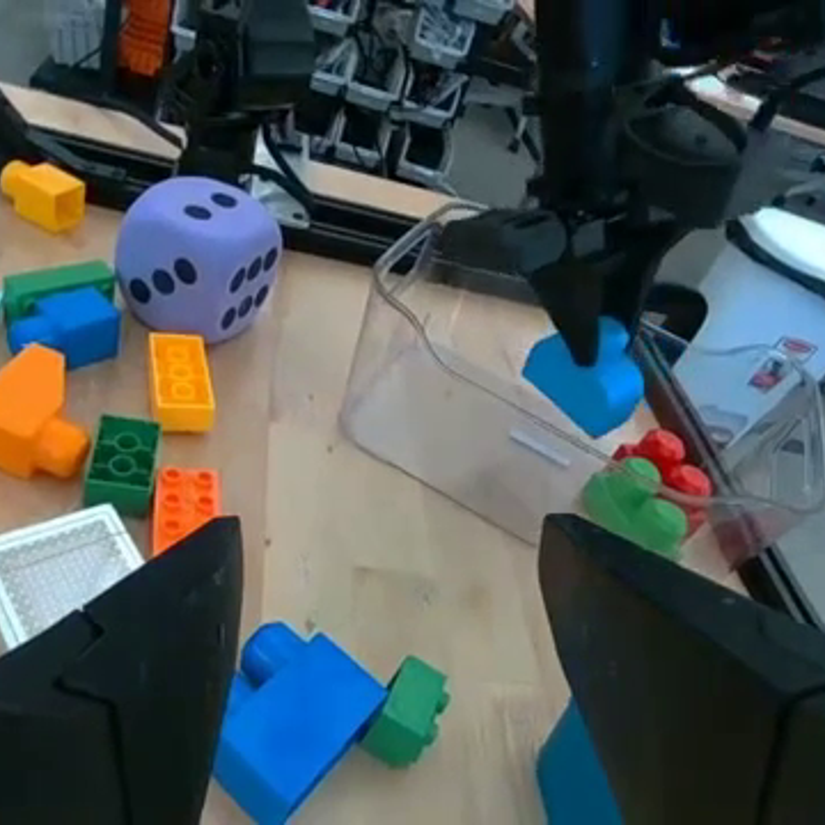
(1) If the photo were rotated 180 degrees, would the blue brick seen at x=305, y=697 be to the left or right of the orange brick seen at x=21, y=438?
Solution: left
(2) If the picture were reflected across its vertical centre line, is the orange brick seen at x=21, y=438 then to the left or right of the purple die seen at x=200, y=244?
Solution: right
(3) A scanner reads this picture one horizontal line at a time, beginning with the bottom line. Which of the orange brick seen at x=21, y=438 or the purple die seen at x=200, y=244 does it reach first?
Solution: the orange brick
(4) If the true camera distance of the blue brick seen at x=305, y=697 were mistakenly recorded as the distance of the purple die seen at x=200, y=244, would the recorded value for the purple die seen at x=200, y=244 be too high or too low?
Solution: too low
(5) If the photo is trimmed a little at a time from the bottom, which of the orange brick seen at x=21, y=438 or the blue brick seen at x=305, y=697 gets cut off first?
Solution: the blue brick
